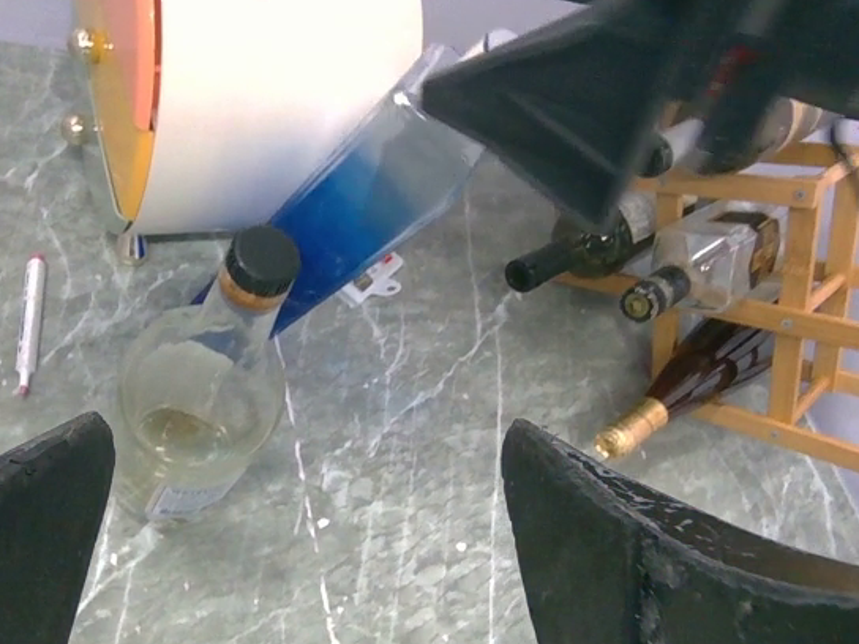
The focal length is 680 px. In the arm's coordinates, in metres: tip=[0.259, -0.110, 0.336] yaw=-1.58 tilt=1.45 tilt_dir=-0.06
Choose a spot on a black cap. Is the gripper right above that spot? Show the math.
Black cap: at (262, 262)
Spot straight below the gripper: (122, 639)
Gap right in the picture ~ 0.005 m
Gap up in the picture ~ 0.099 m
Picture right, in the arm's axes = (cos(yaw), sin(yaw)) = (cos(-1.58), sin(-1.58)) = (-0.009, -1.000)
Picture up, in the arm's axes = (-sin(yaw), cos(yaw)) = (1.000, -0.009)
Move = gap right * picture right + gap up * picture up = 0.005 * (-0.009, -1.000) + 0.099 * (1.000, -0.009) = (0.099, -0.006) m
Target = tip + move = (0.259, -0.110) + (0.099, -0.006) = (0.358, -0.116) m
Length of the move = sqrt(0.099**2 + (-0.006)**2) = 0.099 m
Lined up (within 0.02 m)? 0.099 >= 0.02, so no
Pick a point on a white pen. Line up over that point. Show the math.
White pen: at (35, 278)
Spot straight below the gripper: (122, 639)
Gap right in the picture ~ -0.101 m
Gap up in the picture ~ 0.234 m
Picture right, in the arm's axes = (cos(yaw), sin(yaw)) = (cos(-1.58), sin(-1.58)) = (-0.009, -1.000)
Picture up, in the arm's axes = (-sin(yaw), cos(yaw)) = (1.000, -0.009)
Move = gap right * picture right + gap up * picture up = -0.101 * (-0.009, -1.000) + 0.234 * (1.000, -0.009) = (0.235, 0.099) m
Target = tip + move = (0.259, -0.110) + (0.235, 0.099) = (0.494, -0.011) m
Length of the move = sqrt(0.235**2 + 0.099**2) = 0.255 m
Lined up before moving (within 0.02 m)? 0.255 >= 0.02, so no
